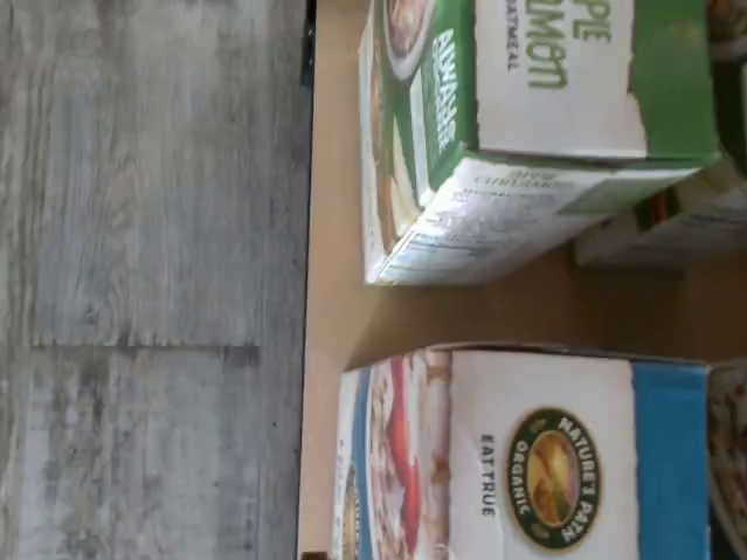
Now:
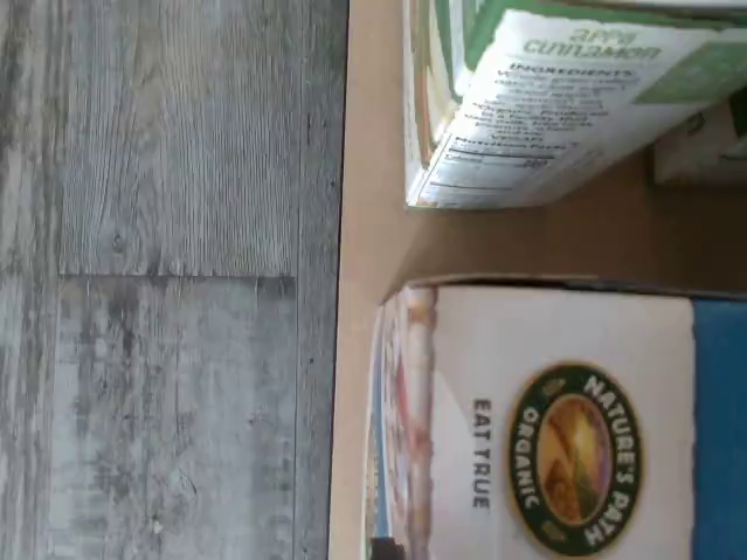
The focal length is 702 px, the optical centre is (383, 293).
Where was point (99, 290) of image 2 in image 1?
[71, 360]
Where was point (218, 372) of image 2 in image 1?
[184, 437]
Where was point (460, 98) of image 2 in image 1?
[422, 208]
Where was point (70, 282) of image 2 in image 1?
[43, 353]
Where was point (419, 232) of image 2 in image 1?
[377, 305]
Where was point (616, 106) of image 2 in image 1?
[542, 217]
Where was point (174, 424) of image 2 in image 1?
[142, 488]
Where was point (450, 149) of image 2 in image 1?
[411, 241]
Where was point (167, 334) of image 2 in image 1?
[136, 402]
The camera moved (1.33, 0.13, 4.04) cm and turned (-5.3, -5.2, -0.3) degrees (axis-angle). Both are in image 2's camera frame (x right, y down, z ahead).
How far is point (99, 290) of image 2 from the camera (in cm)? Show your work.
In image 1: (71, 360)
Lens distortion: small
Without the rotation = (71, 360) rotated by (5.3, 5.2, 0.3) degrees = (146, 292)
Disparity in x = 146 - 99 = 47 px
Pixels from centre = 146 - 383 = -237 px
Depth = (focal length * move right - pixels from centre * move ahead) / disparity = (702 * 1.33 - (-237) * 4.04) / 47 = (933.66 - (-957.48)) / 47 = 1891.14 / 47 = 40.2 cm
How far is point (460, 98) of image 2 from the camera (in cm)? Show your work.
In image 1: (422, 208)
Lens distortion: small
Without the rotation = (422, 208) rotated by (5.3, 5.2, 0.3) degrees = (488, 140)
Disparity in y = 140 - 98 = 42 px
Pixels from centre = 140 - 293 = -153 px
Depth = (focal length * move down - pixels from centre * move ahead) / disparity = (702 * 0.13 - (-153) * 4.04) / 42 = (91.26 - (-618.12)) / 42 = 709.38 / 42 = 16.9 cm
